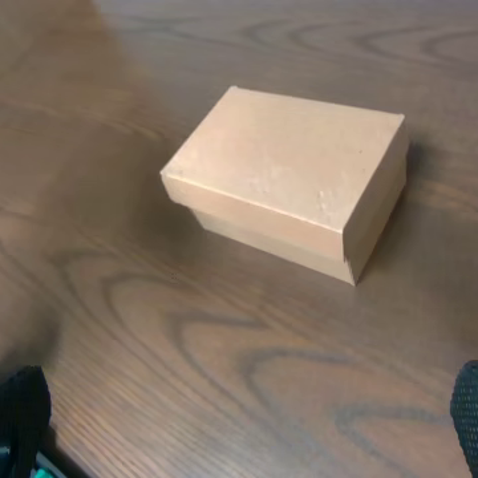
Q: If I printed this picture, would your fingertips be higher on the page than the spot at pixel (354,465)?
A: Yes.
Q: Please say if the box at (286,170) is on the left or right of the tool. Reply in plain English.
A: Right, that's it.
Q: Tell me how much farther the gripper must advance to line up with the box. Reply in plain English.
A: Approx. 300 millimeters.
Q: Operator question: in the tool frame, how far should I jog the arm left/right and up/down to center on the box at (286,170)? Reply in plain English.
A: Move 34 millimeters right and 34 millimeters down.
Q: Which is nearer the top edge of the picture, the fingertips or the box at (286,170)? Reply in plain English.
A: The box at (286,170) is closer to the top edge than the fingertips.
